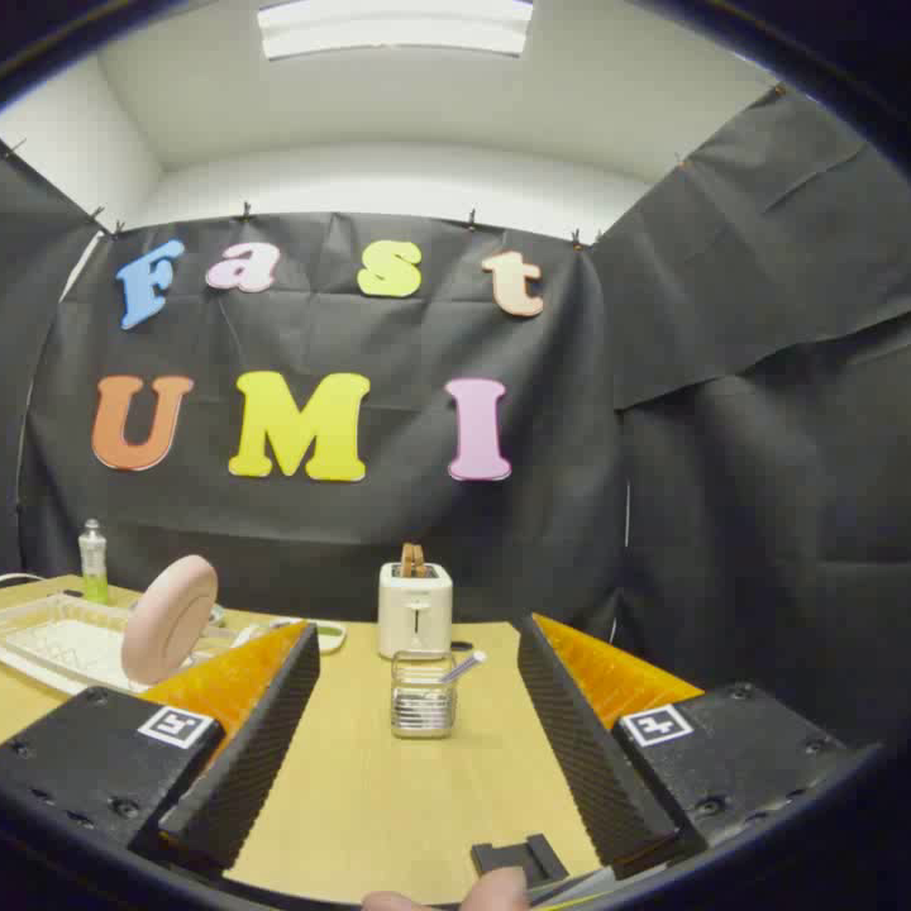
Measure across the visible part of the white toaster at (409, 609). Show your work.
True span ≈ 11.6 cm
Opposite edges: (378, 609), (451, 609)
Span in the image = 451 - 378 = 73 px
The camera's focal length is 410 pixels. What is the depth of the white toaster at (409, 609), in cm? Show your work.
Depth = focal length · true span / span in the image = 410 · 11.6 / 73 = 65.2 cm
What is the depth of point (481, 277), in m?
1.11
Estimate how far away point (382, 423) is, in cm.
101.1
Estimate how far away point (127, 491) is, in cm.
86.9
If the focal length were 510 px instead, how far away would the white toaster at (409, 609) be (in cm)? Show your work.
Depth = focal length · true span / span in the image = 510 · 11.6 / 73 = 81.0 cm
